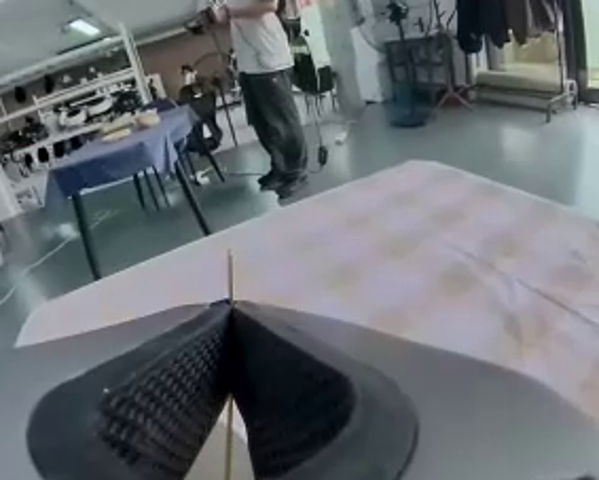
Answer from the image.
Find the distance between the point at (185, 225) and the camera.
2.08 m

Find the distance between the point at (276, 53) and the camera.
1.58 m

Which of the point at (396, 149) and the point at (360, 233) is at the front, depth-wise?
The point at (360, 233)

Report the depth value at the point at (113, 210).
2.51 m

